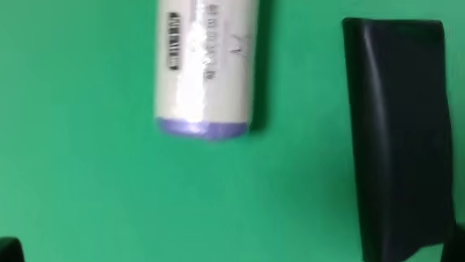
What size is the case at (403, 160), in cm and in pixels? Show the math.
True span ≈ 15.3 cm
Edges: (392, 20), (411, 256)
Apparent span = √((411 - 392)² + (256 - 20)²) = 237 px
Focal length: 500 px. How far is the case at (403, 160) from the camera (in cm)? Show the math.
Distance = focal length × true span / apparent span = 500 × 15.3 / 237 = 32.3 cm
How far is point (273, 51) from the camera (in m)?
0.34
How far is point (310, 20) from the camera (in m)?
0.34
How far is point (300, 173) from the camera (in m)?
0.35
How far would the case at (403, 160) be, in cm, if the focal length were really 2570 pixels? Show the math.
Distance = focal length × true span / apparent span = 2570 × 15.3 / 237 = 165.9 cm
